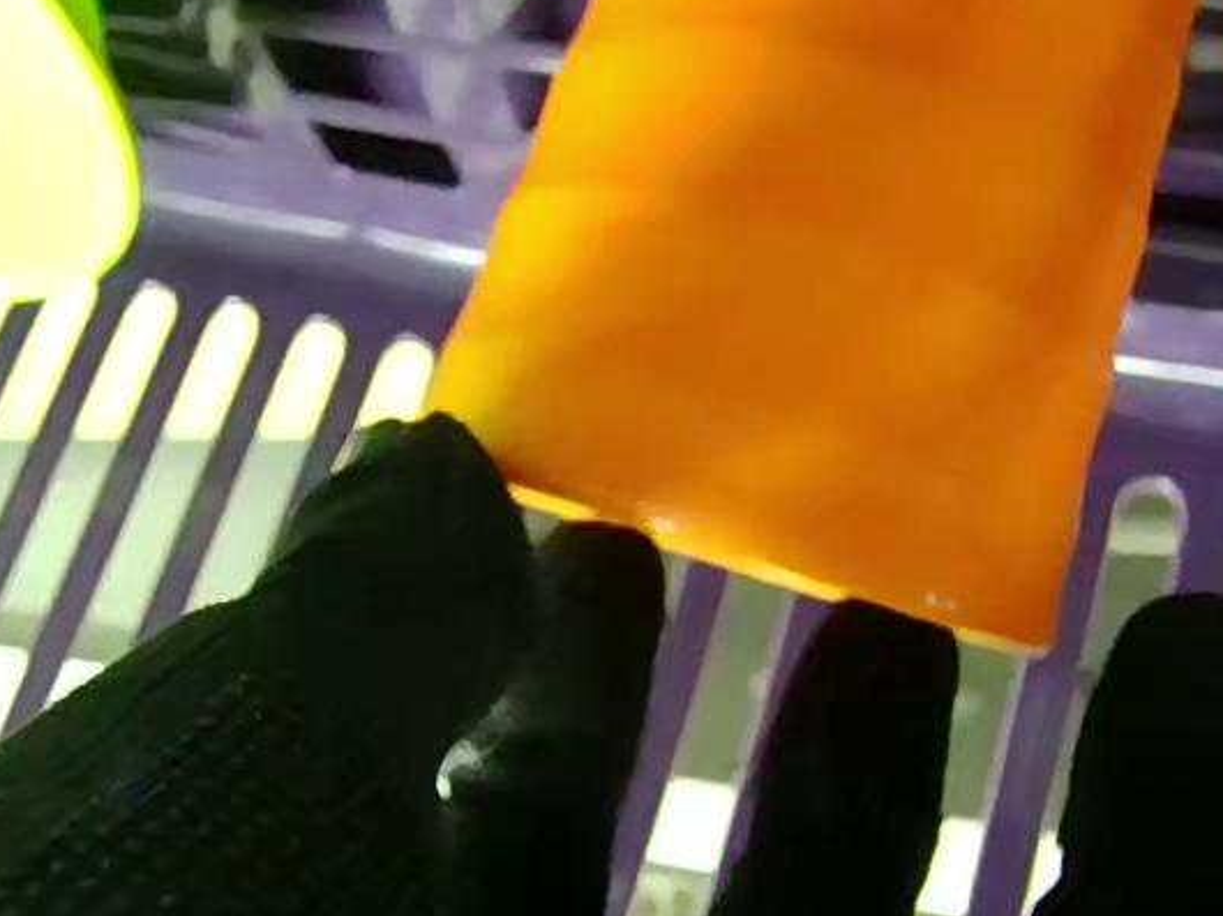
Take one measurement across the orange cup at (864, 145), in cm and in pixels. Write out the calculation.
True size: about 6.1 cm
Edges: (561, 70), (1148, 216)
Size in the image = sqrt((1148 - 561)^2 + (216 - 70)^2) = 605 px
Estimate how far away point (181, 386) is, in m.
0.259
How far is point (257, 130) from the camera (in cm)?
23.7
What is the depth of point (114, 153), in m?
0.166
